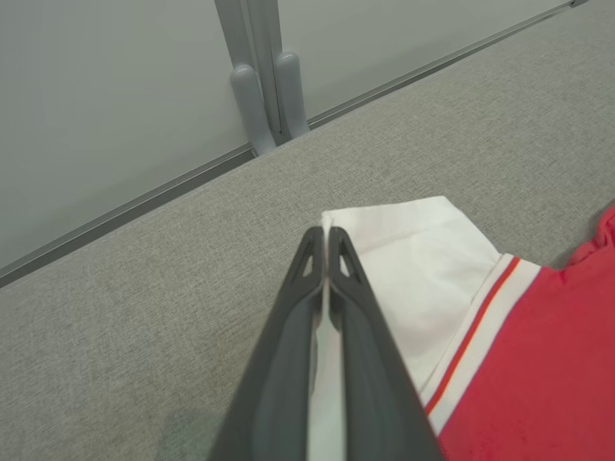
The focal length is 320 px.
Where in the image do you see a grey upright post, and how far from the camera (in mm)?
[257,38], 415 mm

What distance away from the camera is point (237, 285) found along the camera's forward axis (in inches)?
7.49

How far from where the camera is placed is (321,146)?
24.5 cm

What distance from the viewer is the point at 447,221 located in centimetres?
19.6

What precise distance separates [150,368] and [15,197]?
1.372 feet

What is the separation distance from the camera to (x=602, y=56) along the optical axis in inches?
11.45

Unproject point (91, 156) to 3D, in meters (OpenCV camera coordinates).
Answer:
(-0.299, -0.103, 0.431)

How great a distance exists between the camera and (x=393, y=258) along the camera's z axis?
0.18 meters

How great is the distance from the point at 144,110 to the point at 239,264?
0.34 m

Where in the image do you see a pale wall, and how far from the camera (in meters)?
(66,96), 0.352 meters

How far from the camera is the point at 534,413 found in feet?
0.50

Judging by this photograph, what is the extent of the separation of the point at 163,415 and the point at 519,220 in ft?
0.79

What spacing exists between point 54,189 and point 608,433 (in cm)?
61.1

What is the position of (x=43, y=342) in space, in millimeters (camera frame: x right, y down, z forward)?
(-154, 65, 182)

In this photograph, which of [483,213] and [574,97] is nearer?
[483,213]

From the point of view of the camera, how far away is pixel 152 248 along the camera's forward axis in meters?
0.21

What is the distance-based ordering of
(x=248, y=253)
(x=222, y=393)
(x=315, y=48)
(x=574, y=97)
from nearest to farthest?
(x=222, y=393) → (x=248, y=253) → (x=574, y=97) → (x=315, y=48)

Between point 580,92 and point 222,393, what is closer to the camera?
point 222,393

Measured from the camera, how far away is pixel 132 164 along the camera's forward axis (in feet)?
1.57
